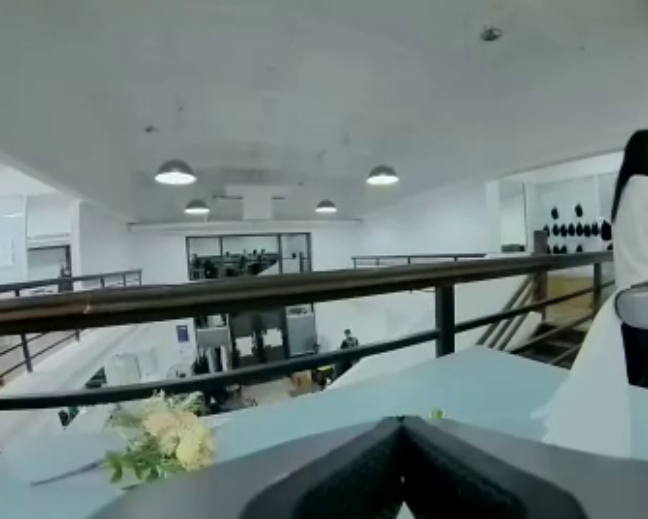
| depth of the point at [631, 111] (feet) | 5.7 |
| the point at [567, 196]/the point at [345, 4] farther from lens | point at [567, 196] |
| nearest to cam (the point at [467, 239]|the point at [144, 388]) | point at [144, 388] |
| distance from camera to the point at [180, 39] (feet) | 8.8 |
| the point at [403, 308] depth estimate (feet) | 16.2 |
